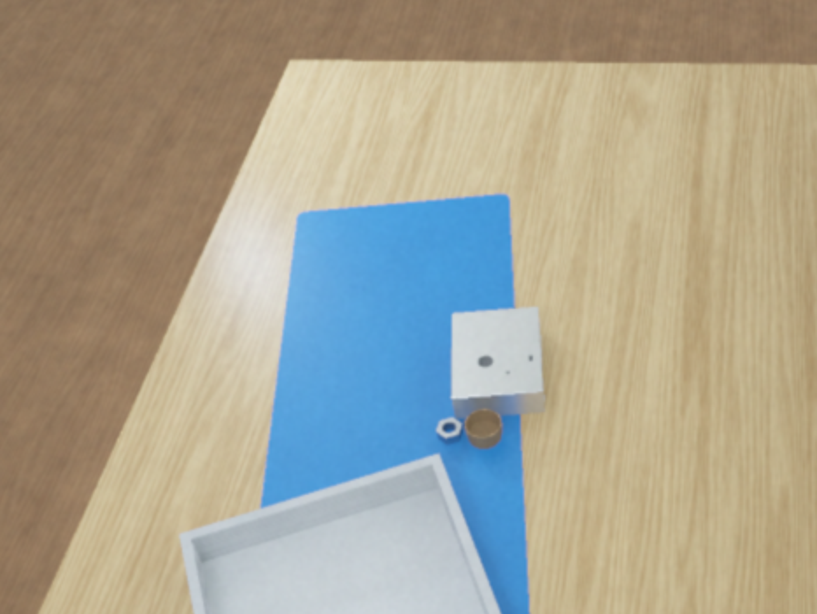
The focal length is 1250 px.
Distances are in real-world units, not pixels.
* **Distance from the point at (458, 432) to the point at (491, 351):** 0.082 meters
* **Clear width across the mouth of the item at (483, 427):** 0.029 meters
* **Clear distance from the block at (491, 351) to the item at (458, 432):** 0.007 meters
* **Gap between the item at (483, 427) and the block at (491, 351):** 0.006 meters
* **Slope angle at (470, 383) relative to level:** 0°
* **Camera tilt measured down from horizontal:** 43°
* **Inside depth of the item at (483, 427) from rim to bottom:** 0.013 meters
